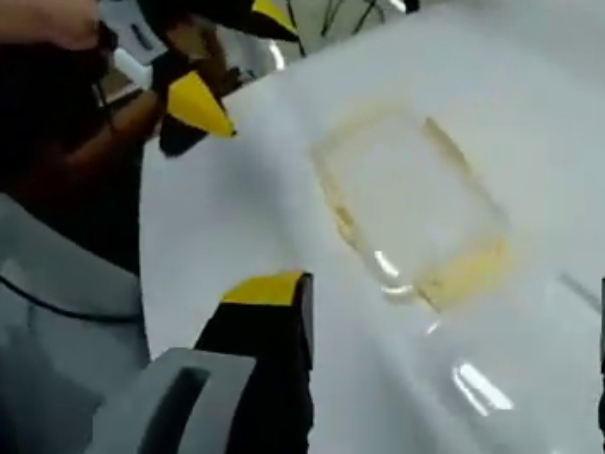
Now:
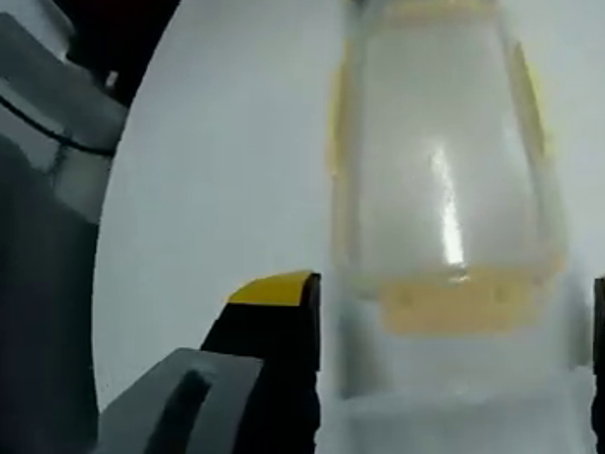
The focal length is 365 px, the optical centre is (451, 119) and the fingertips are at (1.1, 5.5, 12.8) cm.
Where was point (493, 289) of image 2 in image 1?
[486, 250]
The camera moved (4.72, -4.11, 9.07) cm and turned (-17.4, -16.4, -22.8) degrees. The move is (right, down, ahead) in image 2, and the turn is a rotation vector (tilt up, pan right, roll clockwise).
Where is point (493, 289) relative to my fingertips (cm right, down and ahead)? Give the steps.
Match in image 1: (486, 250)
Lens distortion: significant, but it mostly cancels in the depth
Corrected for the turn = (486, 250) rotated by (17.4, 16.4, 22.8) degrees = (556, 163)
Shift in y = 163 - 289 = -126 px
Pixels from centre = 163 - 119 = 44 px
Depth = (focal length · move down - pixels from centre · move ahead) / shift = (365 · (-4.11) - 44 · 9.07) / (-126) = (-1500.15 - 399.08) / (-126) = -1899.23 / (-126) = 15.1 cm
Right of the camera ≈ 1.9 cm
Down from the camera ≈ 7.7 cm
From the fingertips = (right, down, depth) - fingertips = (1.9, 7.7, 15.1) - (1.1, 5.5, 12.8) = (0.8, 2.2, 2.3) cm
Would closing now pinch that exact spot? no
